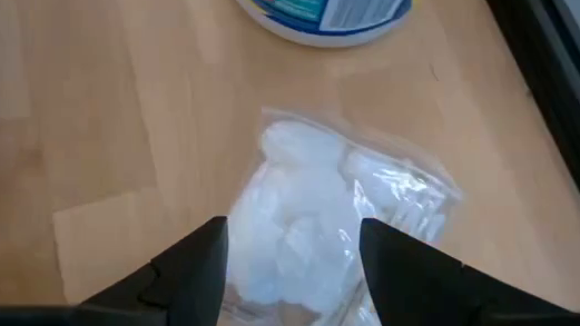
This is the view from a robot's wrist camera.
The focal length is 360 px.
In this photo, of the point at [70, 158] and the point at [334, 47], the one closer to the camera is the point at [70, 158].
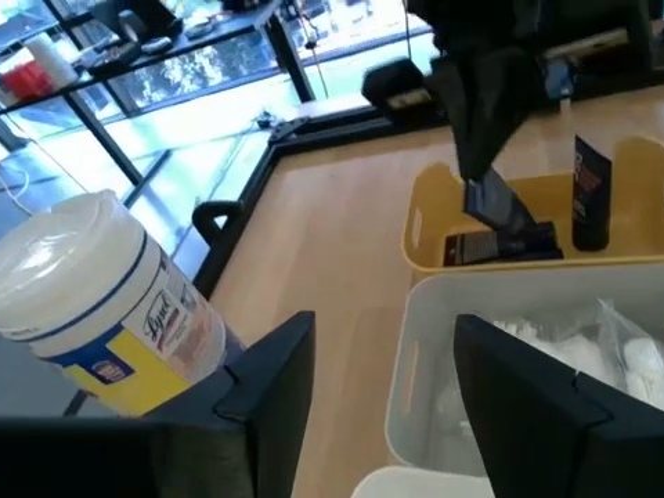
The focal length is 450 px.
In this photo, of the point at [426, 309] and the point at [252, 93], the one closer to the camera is the point at [426, 309].
